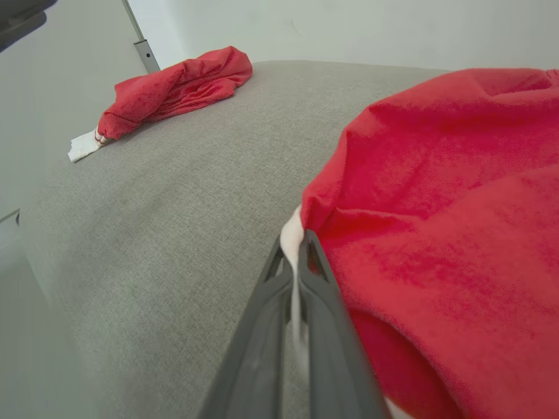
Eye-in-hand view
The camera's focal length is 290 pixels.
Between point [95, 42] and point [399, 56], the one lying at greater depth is point [95, 42].
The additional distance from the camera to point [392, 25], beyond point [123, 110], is 15 cm.
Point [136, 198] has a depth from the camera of 27 cm.
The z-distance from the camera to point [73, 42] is 83 cm.
